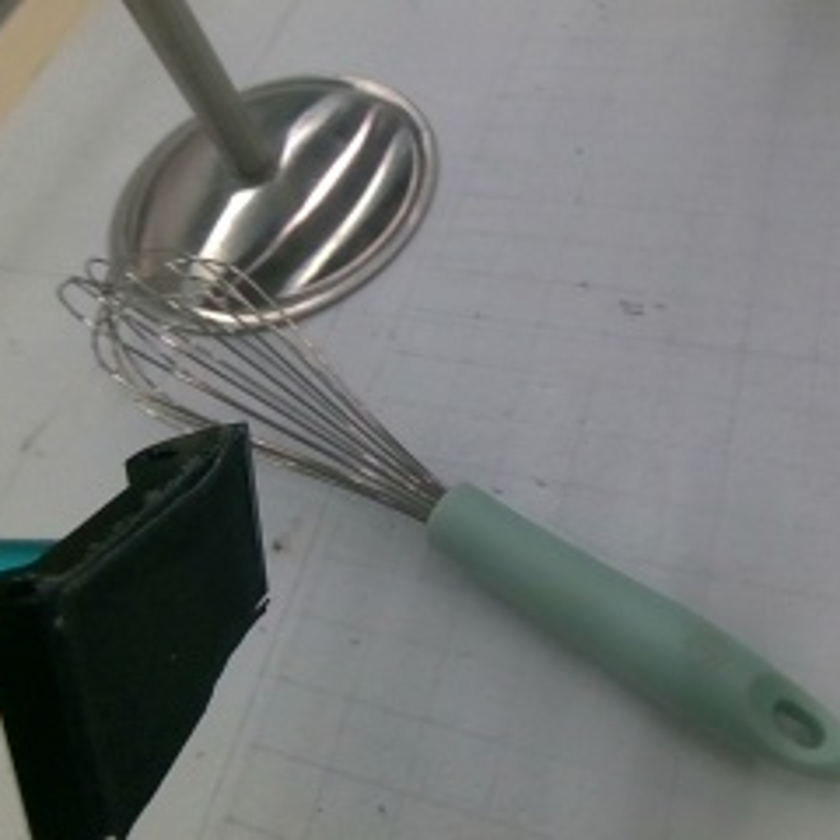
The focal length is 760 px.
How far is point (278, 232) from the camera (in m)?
0.309
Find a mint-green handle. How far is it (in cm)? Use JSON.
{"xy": [649, 638], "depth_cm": 19.7}
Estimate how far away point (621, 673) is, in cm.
20.3
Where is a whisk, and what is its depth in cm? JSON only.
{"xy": [215, 362], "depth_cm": 29.2}
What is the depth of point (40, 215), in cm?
35.2
